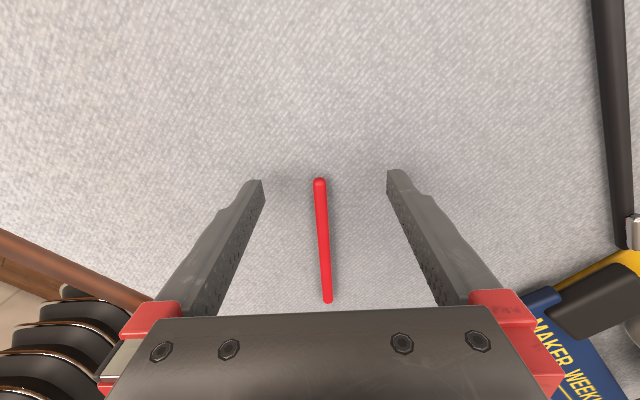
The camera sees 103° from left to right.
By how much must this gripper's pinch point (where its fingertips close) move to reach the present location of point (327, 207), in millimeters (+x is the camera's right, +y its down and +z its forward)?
(3, 15, 24)

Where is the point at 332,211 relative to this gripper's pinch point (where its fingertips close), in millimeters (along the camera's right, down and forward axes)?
(7, 18, 34)

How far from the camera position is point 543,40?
0.474 ft

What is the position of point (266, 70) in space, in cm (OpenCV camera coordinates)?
(-3.2, -7.8, 15.4)

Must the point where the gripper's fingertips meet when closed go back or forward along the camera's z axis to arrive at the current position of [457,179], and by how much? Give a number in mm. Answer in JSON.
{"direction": "forward", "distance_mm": 19}

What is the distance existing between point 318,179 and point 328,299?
0.121m

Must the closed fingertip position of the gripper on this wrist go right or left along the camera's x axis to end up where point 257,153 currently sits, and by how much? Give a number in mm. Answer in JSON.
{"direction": "left", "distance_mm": 47}

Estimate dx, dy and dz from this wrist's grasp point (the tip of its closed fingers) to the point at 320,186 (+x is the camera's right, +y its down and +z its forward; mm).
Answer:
(-2, 0, 12)

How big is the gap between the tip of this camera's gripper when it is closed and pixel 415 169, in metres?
0.069

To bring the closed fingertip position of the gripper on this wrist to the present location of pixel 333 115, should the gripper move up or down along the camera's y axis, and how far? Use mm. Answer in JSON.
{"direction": "up", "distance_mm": 46}

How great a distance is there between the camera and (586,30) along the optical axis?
14.2 centimetres

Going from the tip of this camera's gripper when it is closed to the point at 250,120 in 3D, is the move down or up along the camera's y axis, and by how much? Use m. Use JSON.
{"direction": "up", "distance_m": 0.043}

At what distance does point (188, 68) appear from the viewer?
0.154 m

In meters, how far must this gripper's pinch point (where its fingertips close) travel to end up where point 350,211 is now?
0.044

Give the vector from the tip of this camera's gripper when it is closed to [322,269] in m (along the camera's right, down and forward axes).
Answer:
(-0.001, 0.069, 0.051)

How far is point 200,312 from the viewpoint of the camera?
0.084 m

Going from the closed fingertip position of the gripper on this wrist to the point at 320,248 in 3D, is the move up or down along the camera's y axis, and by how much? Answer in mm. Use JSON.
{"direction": "down", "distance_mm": 49}

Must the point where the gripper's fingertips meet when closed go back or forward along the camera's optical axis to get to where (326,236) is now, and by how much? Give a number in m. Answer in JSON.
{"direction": "forward", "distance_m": 0.034}
